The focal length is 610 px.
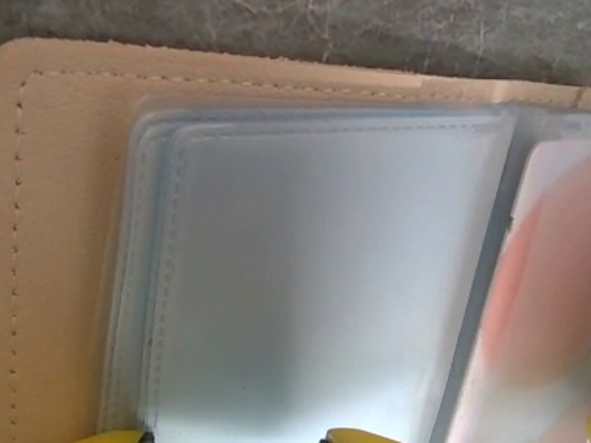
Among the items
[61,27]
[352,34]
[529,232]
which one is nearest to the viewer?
[61,27]

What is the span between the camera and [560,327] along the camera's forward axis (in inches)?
5.29

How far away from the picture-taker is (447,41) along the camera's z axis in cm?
10.1

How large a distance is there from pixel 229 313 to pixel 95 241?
0.88 inches

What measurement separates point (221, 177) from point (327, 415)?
5.0 centimetres

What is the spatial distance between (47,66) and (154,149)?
16mm

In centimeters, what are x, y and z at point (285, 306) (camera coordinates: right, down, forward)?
(-0.2, 1.3, 9.2)

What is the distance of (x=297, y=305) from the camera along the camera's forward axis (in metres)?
0.09

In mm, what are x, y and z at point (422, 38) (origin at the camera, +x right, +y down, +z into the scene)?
(19, -28, 98)

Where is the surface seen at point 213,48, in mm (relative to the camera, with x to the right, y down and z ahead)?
(-11, -23, 80)

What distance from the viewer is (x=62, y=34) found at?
7.0 cm

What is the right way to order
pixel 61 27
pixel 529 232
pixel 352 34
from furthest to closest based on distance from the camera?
pixel 529 232
pixel 352 34
pixel 61 27

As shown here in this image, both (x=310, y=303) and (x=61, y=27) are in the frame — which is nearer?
(x=61, y=27)

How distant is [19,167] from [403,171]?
2.17 inches

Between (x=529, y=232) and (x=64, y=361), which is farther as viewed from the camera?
(x=529, y=232)

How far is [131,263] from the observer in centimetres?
7.8

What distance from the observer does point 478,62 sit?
106 mm

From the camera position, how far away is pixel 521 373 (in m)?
0.13

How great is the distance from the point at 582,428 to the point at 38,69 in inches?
6.01

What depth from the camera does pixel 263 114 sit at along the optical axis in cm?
8.1

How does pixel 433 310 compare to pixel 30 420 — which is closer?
pixel 30 420

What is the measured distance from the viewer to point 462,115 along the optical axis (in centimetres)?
9.9

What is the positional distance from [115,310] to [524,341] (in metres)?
0.09
